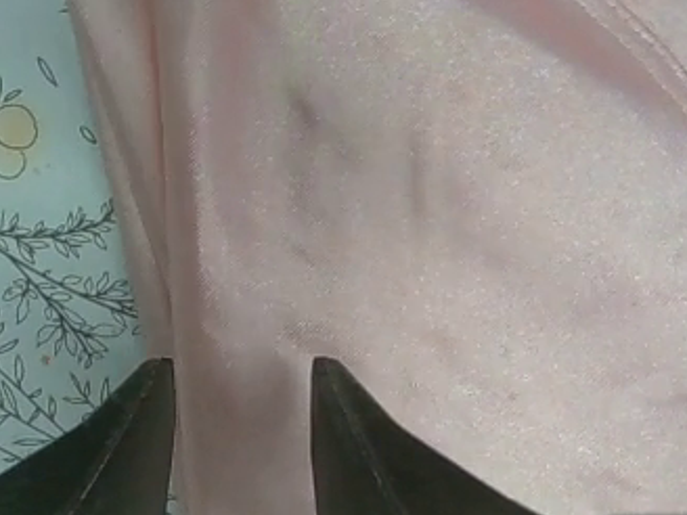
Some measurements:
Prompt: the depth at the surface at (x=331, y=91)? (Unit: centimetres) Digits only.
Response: 17.6

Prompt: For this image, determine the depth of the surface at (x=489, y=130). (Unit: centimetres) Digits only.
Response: 18.0

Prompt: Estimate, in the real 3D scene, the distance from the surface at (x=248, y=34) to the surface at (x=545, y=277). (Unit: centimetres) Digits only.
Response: 8.4

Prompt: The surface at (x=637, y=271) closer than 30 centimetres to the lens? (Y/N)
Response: Y

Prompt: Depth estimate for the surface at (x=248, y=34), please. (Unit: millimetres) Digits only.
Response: 172

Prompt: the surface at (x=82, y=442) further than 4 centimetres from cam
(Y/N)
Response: Y

